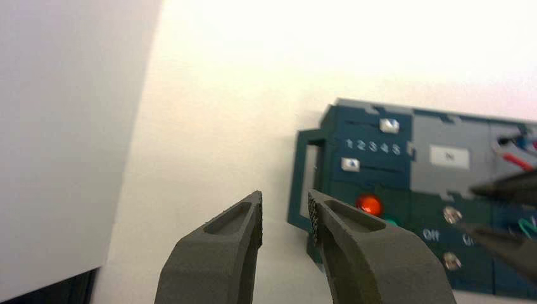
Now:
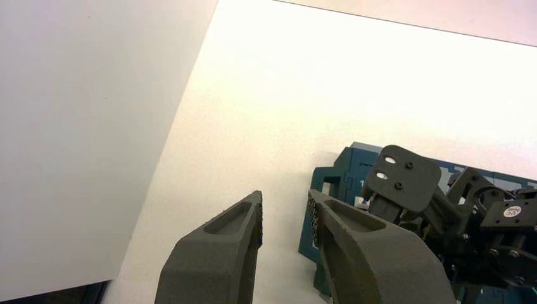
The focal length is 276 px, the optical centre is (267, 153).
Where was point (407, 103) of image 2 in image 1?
[396, 48]
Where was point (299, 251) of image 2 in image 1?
[289, 220]
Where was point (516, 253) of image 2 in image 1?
moved
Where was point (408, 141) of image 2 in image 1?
[398, 90]
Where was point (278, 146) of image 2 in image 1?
[258, 110]
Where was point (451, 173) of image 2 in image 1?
[444, 124]
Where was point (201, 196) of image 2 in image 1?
[181, 171]
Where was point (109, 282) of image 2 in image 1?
[97, 269]
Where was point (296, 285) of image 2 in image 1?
[288, 252]
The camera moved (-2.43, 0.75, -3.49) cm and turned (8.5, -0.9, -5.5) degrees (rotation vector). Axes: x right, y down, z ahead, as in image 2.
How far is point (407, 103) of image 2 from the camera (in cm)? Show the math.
Same point in image 1: (396, 48)
Lens distortion: small
Without the rotation = (396, 48) rotated by (-8.5, 0.9, 5.5) degrees = (403, 104)
Disparity in x = 403 - 407 = -4 px, too small to triangulate
Estimated depth ~ 52.0 cm
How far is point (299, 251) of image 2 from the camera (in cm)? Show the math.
Same point in image 1: (289, 220)
Lens distortion: small
Without the rotation = (289, 220) rotated by (-8.5, 0.9, 5.5) degrees = (286, 268)
Disparity in y = 268 - 251 = 17 px
Pixels from centre = 268 - 153 = 115 px
Depth = (focal length * move down - pixels from centre * move ahead) / disparity = (276 * 0.75 - 115 * (-3.49)) / 17 = (207 - (-401.35)) / 17 = 608.35 / 17 = 35.8 cm
